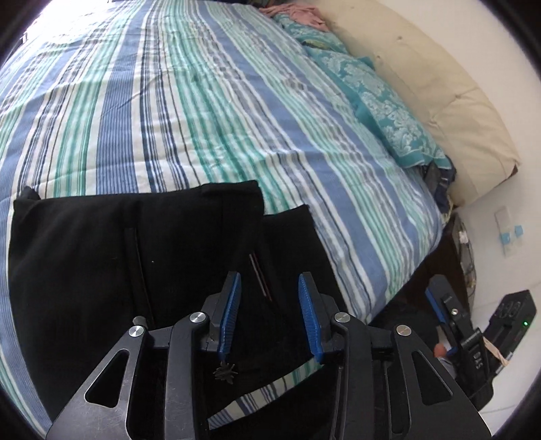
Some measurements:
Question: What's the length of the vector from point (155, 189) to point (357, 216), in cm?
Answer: 32.5 centimeters

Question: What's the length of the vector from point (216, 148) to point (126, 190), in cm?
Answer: 14.2 centimeters

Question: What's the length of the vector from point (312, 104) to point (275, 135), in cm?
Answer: 22.0 centimeters

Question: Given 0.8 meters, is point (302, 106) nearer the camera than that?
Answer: Yes

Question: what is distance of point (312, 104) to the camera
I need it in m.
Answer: 0.480 meters

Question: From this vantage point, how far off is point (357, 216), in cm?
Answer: 35.5 centimeters

